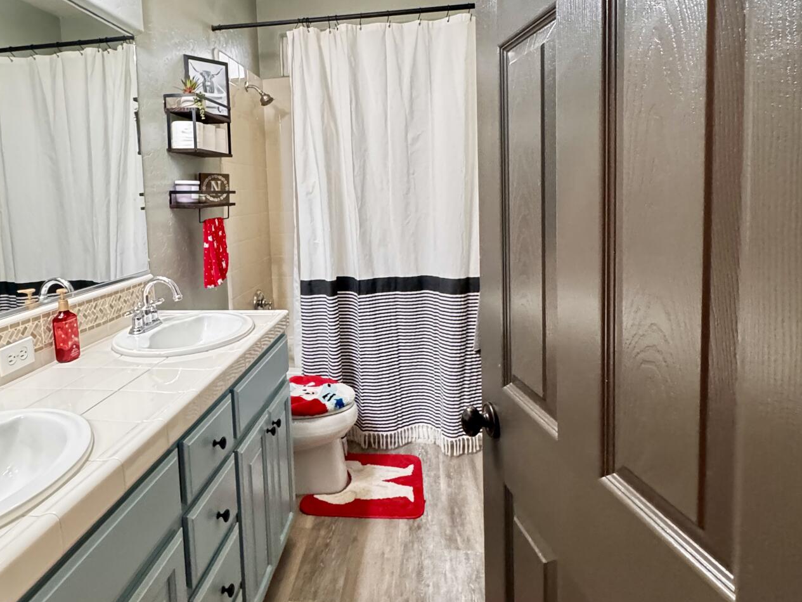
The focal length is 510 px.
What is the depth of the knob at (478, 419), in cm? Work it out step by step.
Edge pixels: (460, 421), (499, 421)
Physical span ≈ 7.5 cm
Span in pixels = 499 - 460 = 39 px
Distance from the camera = focal length × physical span / span in pixels = 510 × 7.5 / 39 = 98.1 cm
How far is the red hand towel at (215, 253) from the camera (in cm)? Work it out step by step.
Edge pixels: (214, 217), (216, 287)
Physical span ≈ 32.6 cm
Span in pixels = √((216 - 214)² + (287 - 217)²) = 70 px
Distance from the camera = focal length × physical span / span in pixels = 510 × 32.6 / 70 = 237.5 cm
